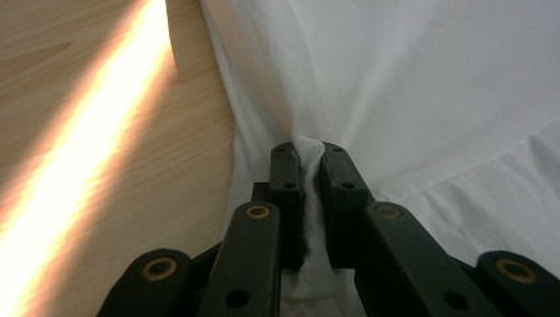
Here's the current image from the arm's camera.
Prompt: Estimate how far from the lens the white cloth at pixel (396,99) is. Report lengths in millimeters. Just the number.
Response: 117

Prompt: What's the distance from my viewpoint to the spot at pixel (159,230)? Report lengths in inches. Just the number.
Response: 4.3

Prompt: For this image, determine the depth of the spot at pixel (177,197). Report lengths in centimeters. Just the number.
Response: 11.4

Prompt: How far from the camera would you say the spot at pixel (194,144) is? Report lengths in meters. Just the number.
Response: 0.125

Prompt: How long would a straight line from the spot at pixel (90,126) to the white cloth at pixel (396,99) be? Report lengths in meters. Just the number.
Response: 0.134

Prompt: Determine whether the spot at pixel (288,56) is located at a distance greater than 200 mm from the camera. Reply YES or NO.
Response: NO

